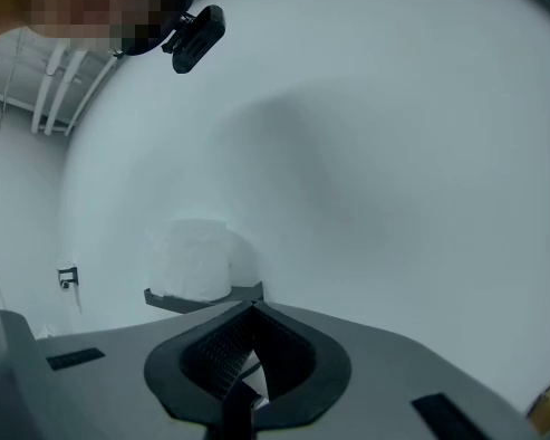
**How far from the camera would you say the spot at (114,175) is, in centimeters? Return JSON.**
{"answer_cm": 41.7}

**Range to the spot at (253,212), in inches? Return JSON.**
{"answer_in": 10.2}

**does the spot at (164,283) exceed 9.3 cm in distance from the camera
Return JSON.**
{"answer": true}

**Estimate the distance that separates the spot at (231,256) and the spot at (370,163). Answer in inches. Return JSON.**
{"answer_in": 9.9}

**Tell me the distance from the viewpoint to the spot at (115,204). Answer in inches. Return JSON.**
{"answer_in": 15.6}

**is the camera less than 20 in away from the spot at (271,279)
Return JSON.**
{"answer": true}

